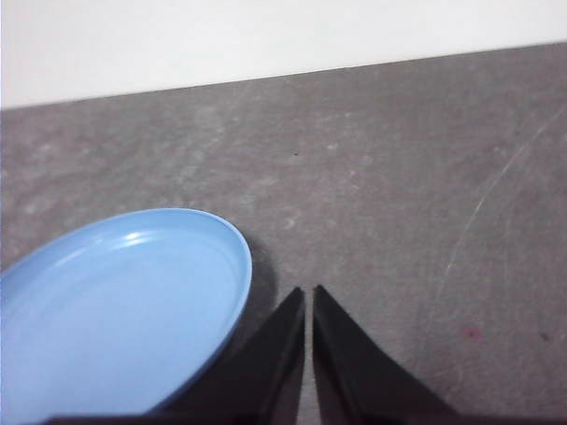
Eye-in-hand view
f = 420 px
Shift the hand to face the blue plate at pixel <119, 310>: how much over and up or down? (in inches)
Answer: 5.2 to the left / 4.3 down
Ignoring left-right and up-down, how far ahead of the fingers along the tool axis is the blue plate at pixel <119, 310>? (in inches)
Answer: 5.8
